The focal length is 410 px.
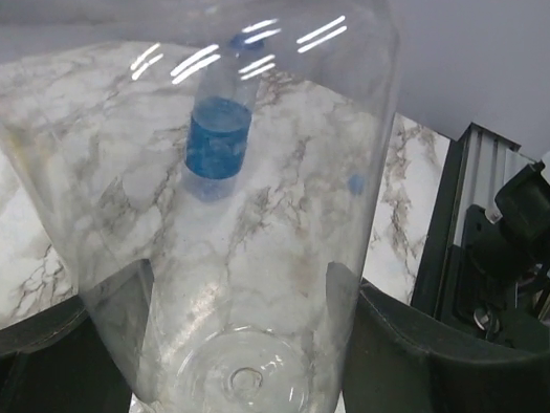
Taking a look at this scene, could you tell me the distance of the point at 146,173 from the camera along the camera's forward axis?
0.363 metres

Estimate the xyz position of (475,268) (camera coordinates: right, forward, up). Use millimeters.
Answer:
(245, 509, -77)

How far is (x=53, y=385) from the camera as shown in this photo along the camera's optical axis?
0.074m

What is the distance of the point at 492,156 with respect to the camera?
2.296 feet

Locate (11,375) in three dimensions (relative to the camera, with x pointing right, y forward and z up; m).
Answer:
(-0.041, 0.061, -0.027)

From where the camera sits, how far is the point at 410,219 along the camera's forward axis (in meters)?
0.545

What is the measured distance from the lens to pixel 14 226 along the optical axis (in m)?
0.379

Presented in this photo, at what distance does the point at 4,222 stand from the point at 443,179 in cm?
57.3

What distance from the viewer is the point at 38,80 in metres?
0.379

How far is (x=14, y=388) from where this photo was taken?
6.2 cm

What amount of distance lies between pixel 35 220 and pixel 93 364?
0.355m

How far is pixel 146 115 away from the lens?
14.94 inches

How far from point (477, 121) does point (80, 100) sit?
639 mm

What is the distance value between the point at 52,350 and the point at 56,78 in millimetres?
374

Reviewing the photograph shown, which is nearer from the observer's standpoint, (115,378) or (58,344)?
(58,344)

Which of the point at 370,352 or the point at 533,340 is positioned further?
the point at 533,340

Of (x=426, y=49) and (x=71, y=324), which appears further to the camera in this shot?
(x=426, y=49)

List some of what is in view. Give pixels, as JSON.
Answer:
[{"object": "colourless bottle", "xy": [234, 171]}, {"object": "plain blue cap", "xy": [355, 181]}, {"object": "blue-tinted bottle", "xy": [219, 139]}]
